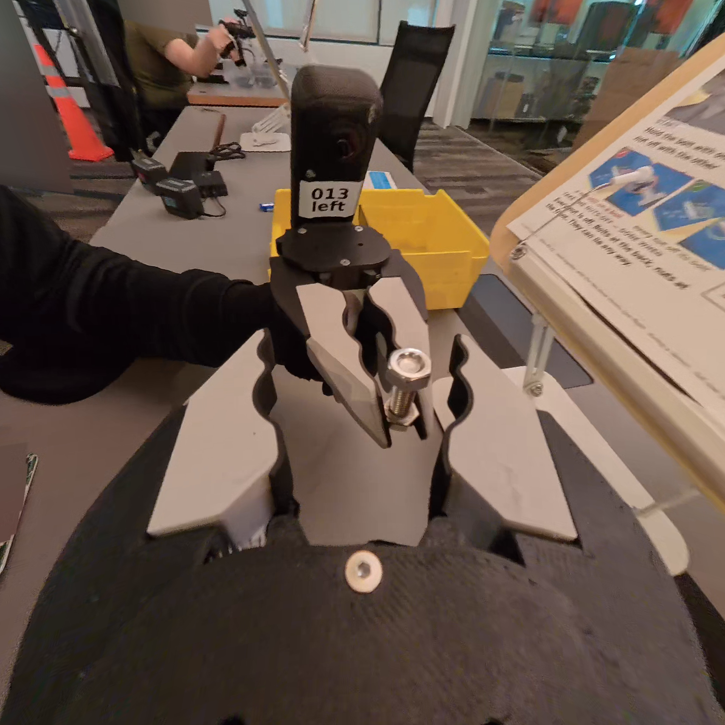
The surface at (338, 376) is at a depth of 15cm.
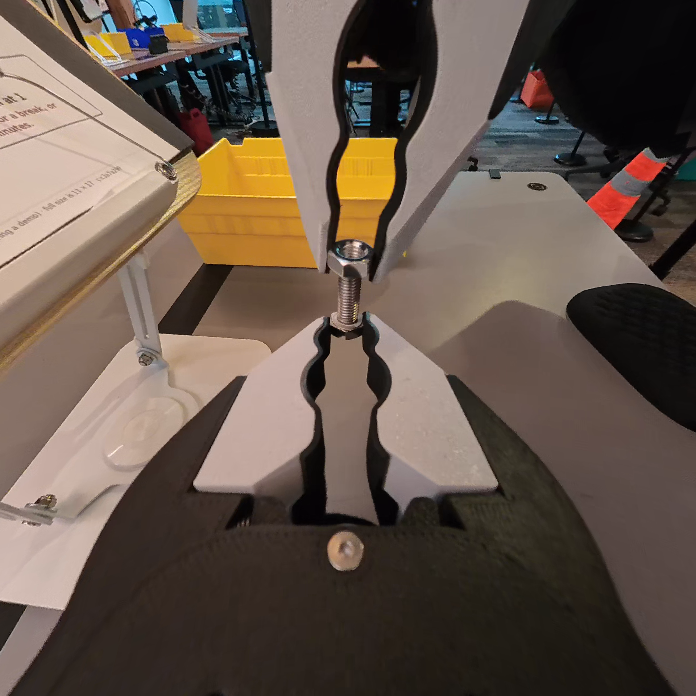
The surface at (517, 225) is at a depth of 48cm.
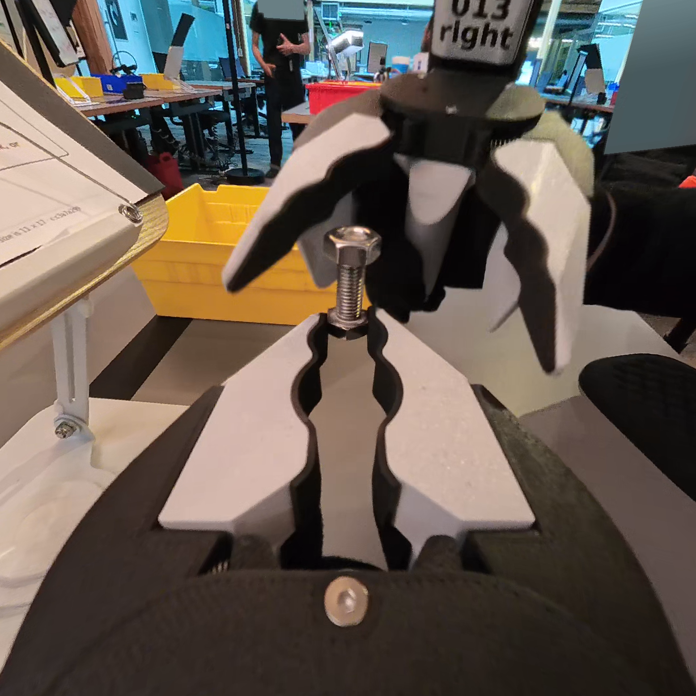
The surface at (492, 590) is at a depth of 5cm.
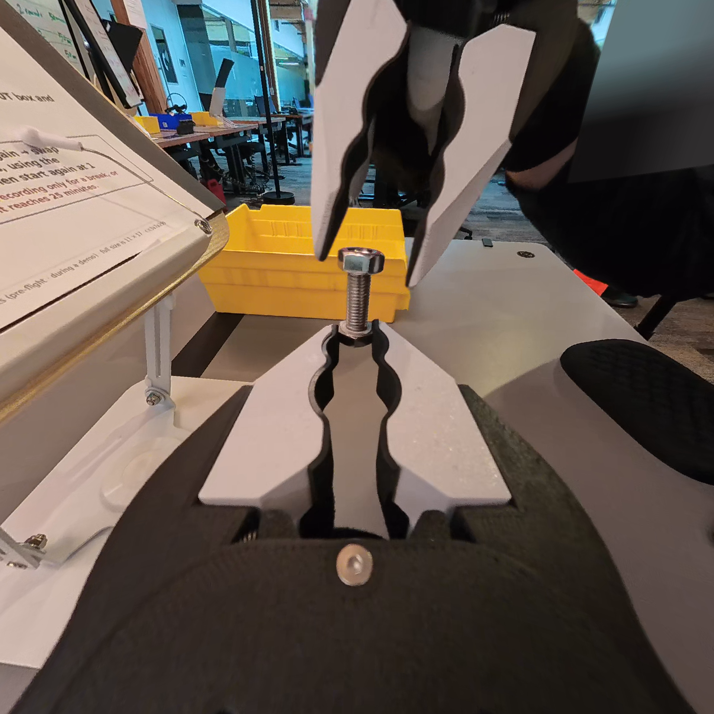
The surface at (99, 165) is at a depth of 19cm.
